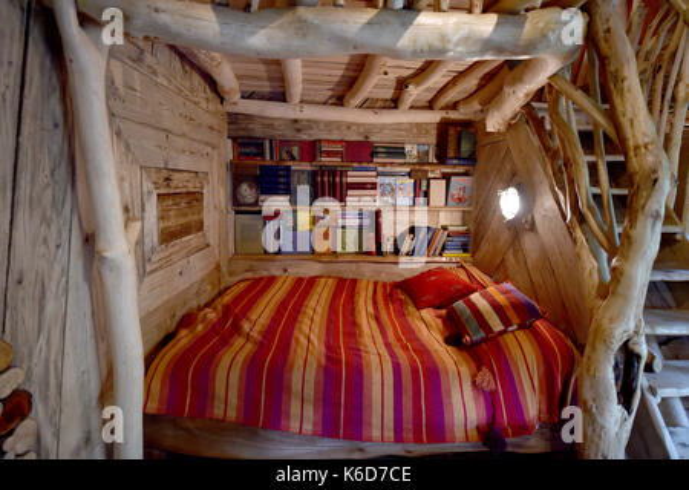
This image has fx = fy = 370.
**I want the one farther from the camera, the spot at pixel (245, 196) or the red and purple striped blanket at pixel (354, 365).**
The spot at pixel (245, 196) lies farther out.

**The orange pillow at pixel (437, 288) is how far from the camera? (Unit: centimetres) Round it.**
Roughly 242 centimetres.

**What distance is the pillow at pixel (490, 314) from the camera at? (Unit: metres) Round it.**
The depth is 1.84 metres.

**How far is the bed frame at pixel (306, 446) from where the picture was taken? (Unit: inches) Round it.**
65 inches, roughly.

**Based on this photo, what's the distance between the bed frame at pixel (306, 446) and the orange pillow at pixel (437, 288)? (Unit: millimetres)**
Best guess: 1257 millimetres.

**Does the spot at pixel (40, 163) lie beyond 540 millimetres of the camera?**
Yes

